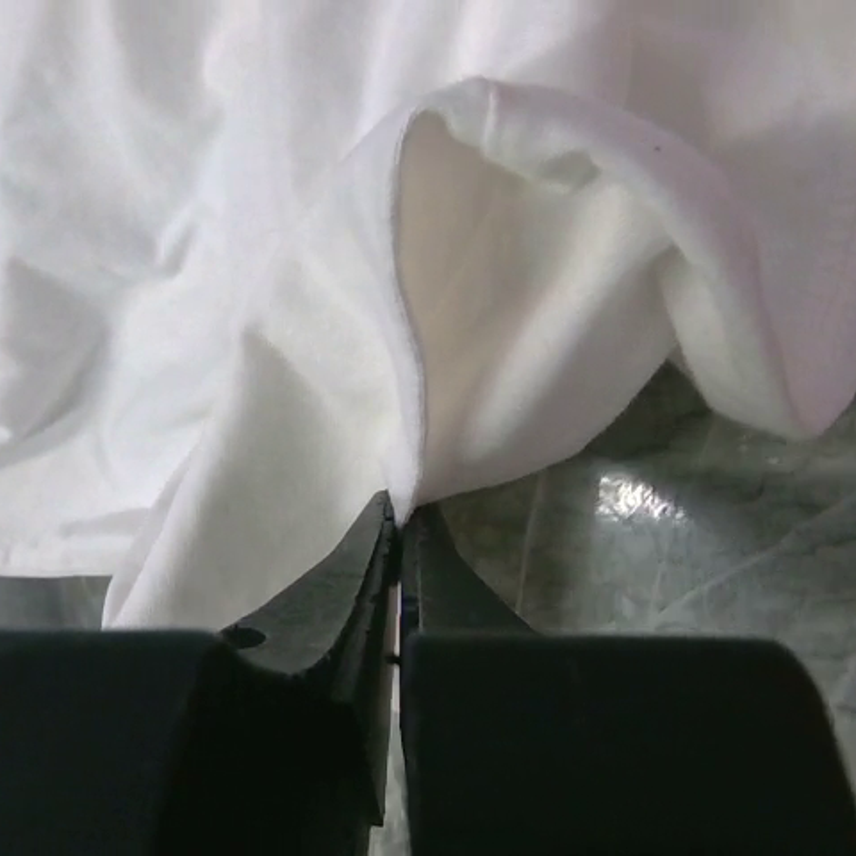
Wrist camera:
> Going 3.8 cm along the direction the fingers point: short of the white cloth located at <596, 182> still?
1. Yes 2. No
2.
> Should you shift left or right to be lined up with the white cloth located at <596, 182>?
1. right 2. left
1.
